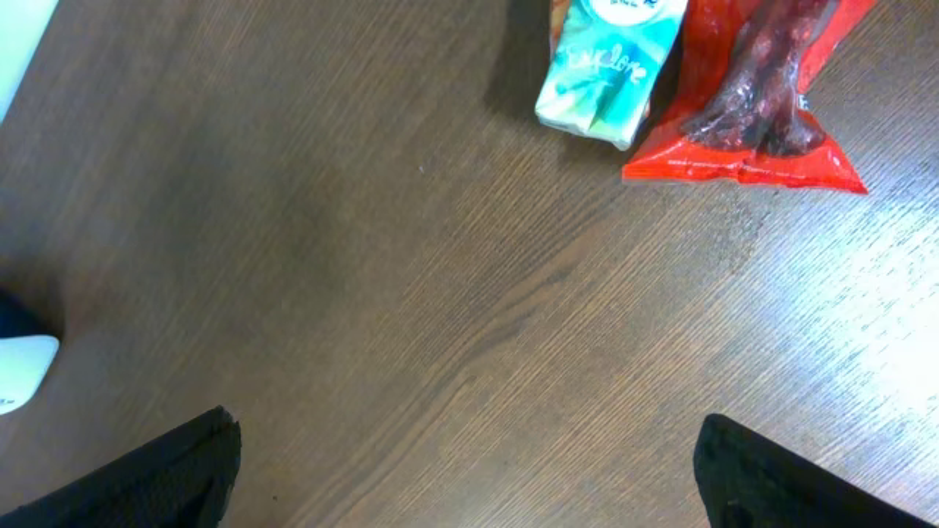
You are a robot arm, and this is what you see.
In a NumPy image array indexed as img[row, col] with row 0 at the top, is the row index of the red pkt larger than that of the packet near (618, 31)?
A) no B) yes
B)
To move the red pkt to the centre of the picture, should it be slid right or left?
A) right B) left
B)
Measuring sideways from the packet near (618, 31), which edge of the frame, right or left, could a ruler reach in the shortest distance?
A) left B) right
B)
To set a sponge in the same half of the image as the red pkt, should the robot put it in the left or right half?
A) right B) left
A)
